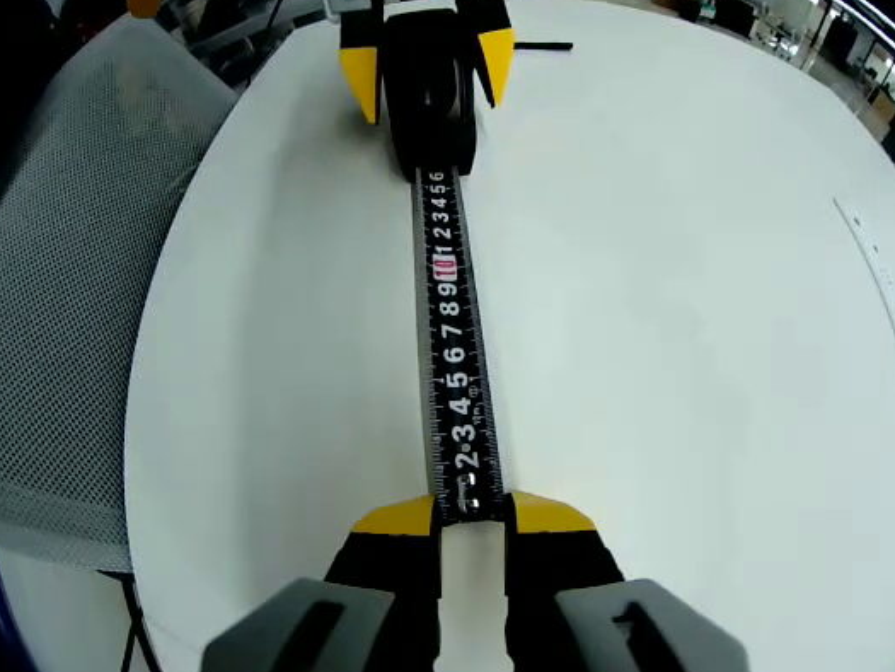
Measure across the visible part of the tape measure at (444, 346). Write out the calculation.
Real span ≈ 2.4 cm
Endpoints: (420, 350), (483, 342)
Span in the image = sqrt((483 - 420)^2 + (350 - 342)^2) = 64 px
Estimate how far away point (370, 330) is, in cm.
15.1
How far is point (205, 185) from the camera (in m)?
0.202
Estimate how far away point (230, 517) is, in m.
0.117
